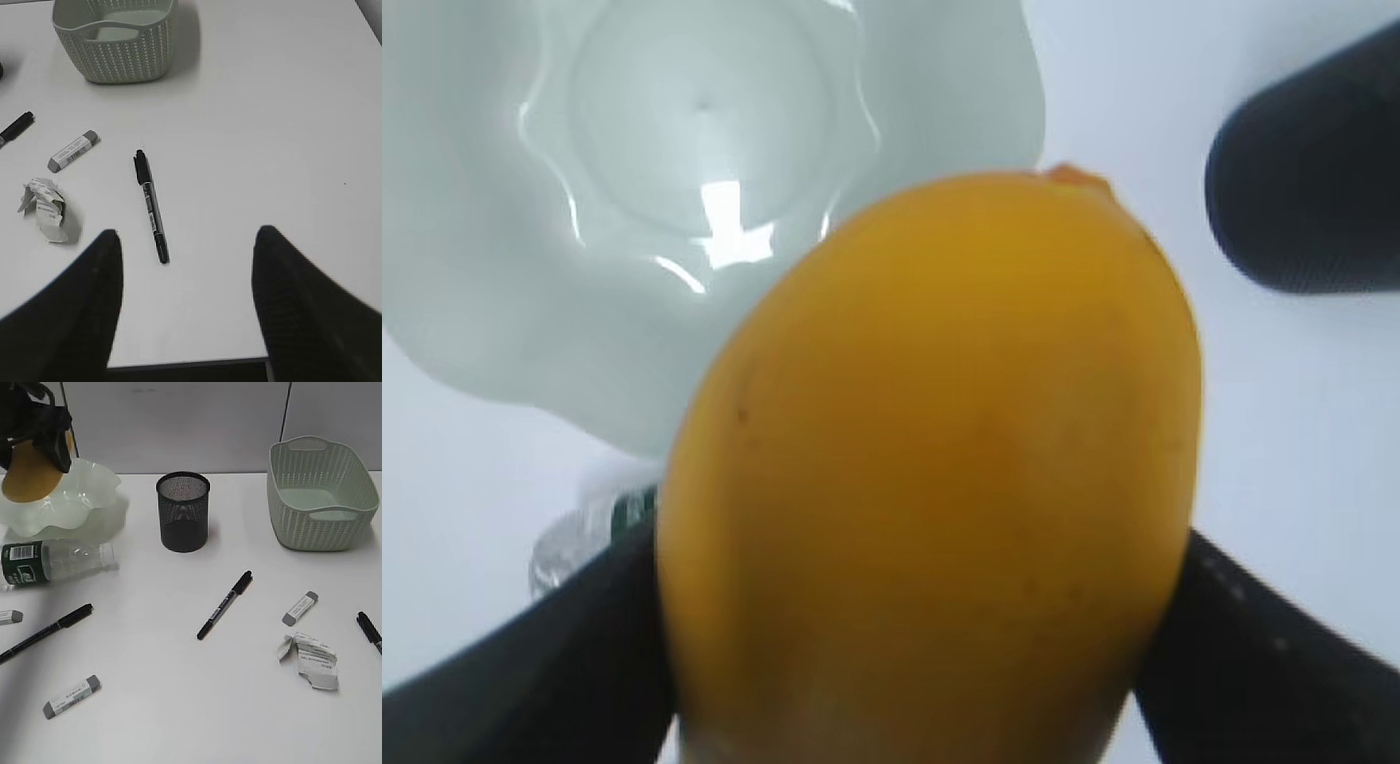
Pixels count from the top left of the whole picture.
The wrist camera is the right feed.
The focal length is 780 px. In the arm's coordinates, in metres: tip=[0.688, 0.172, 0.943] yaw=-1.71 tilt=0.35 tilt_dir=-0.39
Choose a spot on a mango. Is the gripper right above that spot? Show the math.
Mango: pixel (937, 428)
Going straight down, the gripper lands at: (909, 585)
Error right in the picture: about -0.002 m
Error up in the picture: about 0.029 m
Picture right, in the arm's axes = (cos(yaw), sin(yaw)) = (cos(-1.71), sin(-1.71)) = (-0.139, -0.990)
Picture up, in the arm's axes = (-sin(yaw), cos(yaw)) = (0.990, -0.139)
Move = error right * picture right + error up * picture up = -0.002 * (-0.139, -0.990) + 0.029 * (0.990, -0.139) = (0.029, -0.002) m
Goal = tip + move = (0.688, 0.172) + (0.029, -0.002) = (0.717, 0.170) m
Distance to move = sqrt(0.029^2 + (-0.002)^2) = 0.029 m
Lined up (within 0.02 m)? 0.029 >= 0.02, so no
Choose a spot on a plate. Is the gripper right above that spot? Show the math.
Plate: pixel (700, 112)
Going straight down, the gripper lands at: (909, 585)
Error right in the picture: about -0.056 m
Error up in the picture: about 0.114 m
Picture right, in the arm's axes = (cos(yaw), sin(yaw)) = (cos(-1.71), sin(-1.71)) = (-0.139, -0.990)
Picture up, in the arm's axes = (-sin(yaw), cos(yaw)) = (0.990, -0.139)
Move = error right * picture right + error up * picture up = -0.056 * (-0.139, -0.990) + 0.114 * (0.990, -0.139) = (0.121, 0.040) m
Goal = tip + move = (0.688, 0.172) + (0.121, 0.040) = (0.809, 0.212) m
Distance to move = sqrt(0.121^2 + 0.040^2) = 0.127 m
Lined up (within 0.02 m)? 0.127 >= 0.02, so no
